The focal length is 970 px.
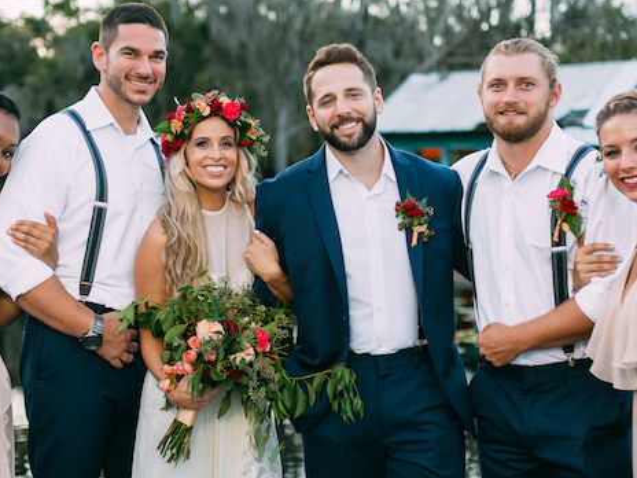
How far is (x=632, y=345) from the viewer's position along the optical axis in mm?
3040

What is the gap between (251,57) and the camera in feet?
114

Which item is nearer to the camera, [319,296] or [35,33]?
[319,296]

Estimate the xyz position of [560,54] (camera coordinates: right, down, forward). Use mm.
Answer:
(9207, -7021, 37849)

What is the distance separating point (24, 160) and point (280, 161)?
3014cm

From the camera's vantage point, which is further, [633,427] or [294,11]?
[294,11]

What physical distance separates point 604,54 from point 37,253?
39347mm

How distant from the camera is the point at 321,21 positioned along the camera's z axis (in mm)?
35004

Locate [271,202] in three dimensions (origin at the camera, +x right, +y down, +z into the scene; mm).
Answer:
(-181, -138, 3695)

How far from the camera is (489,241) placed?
3633 mm

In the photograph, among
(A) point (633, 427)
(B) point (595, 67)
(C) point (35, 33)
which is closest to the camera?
(A) point (633, 427)

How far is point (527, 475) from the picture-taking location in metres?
3.50

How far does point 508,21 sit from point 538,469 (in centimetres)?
3500

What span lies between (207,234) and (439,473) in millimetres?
1250

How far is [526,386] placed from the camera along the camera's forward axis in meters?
3.49

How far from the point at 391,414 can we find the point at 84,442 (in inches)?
47.9

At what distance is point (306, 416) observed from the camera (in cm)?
359

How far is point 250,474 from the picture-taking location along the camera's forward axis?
11.9 feet

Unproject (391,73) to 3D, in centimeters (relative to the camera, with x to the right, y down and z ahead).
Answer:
(259, -588, 3500)

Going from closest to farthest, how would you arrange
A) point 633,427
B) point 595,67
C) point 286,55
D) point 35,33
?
point 633,427 < point 595,67 < point 286,55 < point 35,33

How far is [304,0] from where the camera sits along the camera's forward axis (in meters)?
35.3

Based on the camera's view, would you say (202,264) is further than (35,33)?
No

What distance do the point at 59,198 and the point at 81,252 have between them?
23 centimetres
